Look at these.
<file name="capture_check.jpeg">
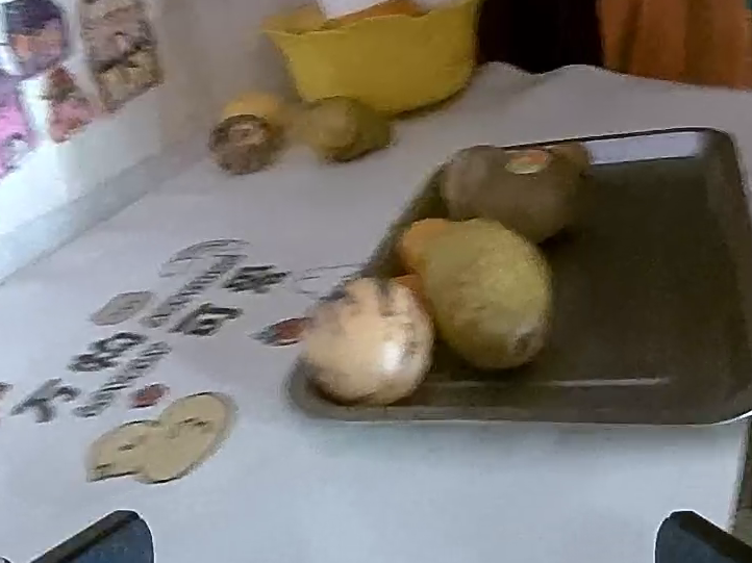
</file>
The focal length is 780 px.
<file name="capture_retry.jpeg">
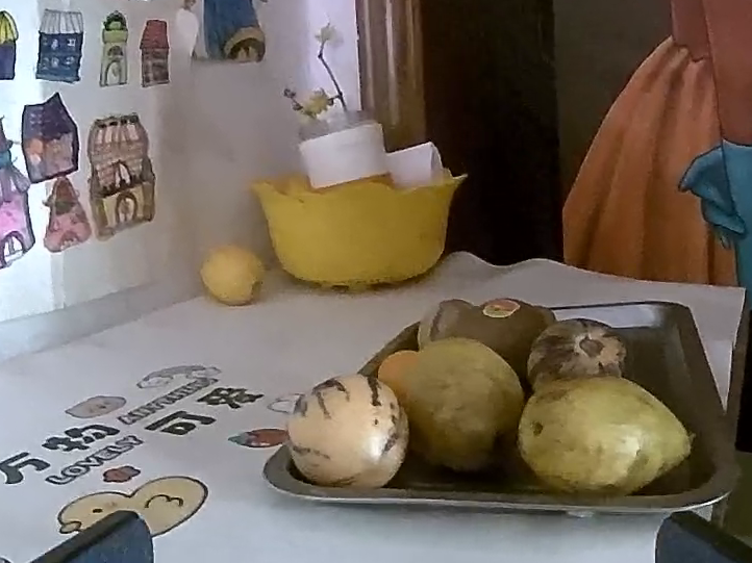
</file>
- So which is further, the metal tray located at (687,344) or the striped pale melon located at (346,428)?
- The metal tray
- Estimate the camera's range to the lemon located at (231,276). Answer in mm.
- 695 millimetres
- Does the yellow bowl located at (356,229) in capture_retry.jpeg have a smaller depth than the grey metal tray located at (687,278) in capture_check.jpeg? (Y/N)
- N
